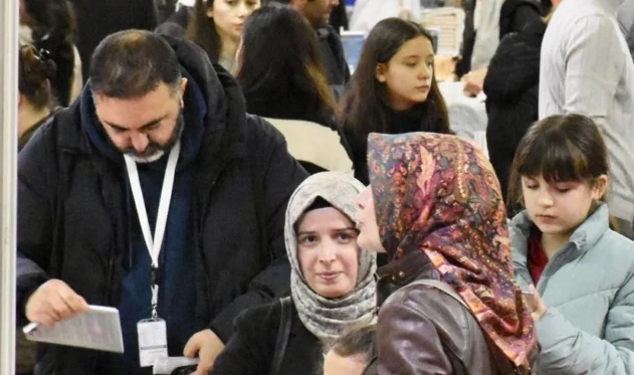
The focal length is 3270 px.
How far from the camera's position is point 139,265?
291 inches

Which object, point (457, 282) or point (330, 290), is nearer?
point (457, 282)

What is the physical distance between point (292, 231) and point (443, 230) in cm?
173

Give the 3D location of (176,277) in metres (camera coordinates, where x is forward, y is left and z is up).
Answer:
(7.40, 0.32, -0.20)

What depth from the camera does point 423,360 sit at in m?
4.93

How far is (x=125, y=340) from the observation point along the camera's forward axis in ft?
24.1

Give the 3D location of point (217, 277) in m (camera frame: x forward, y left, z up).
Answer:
(7.40, 0.22, -0.20)

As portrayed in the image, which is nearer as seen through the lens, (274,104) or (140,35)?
(140,35)

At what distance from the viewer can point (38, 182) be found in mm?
7383

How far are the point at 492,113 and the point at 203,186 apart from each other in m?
4.08

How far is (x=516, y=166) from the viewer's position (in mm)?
7303

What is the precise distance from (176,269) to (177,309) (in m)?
0.09

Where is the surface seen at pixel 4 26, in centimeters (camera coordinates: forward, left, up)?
(427, 41, 21)

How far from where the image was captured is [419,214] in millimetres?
5184

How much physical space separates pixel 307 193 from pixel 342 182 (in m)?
0.10

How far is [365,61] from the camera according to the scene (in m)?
10.0

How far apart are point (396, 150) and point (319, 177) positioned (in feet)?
5.71

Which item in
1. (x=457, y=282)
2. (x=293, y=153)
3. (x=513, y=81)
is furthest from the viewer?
(x=513, y=81)

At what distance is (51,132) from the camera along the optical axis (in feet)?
24.3

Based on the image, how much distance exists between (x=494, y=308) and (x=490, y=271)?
3.2 inches

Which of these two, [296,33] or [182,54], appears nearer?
[182,54]

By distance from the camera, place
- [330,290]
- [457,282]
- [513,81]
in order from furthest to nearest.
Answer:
[513,81] > [330,290] > [457,282]

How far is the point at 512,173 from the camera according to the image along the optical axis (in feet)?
25.0
